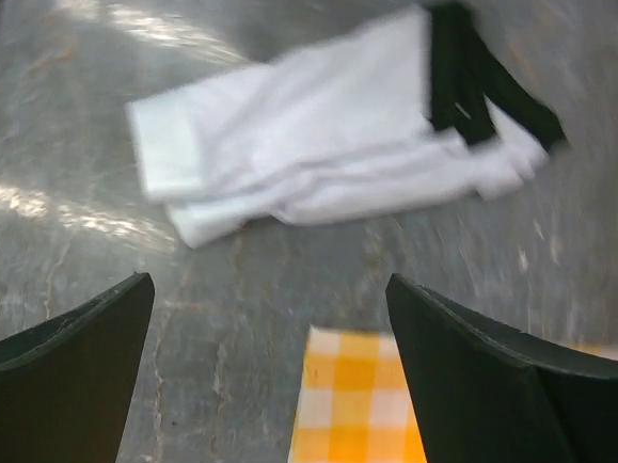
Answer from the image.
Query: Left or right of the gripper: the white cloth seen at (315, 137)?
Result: right
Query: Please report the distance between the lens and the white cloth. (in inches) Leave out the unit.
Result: 9.0
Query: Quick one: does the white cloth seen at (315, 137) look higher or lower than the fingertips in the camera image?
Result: higher
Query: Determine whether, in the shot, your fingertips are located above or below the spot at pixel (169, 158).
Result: below
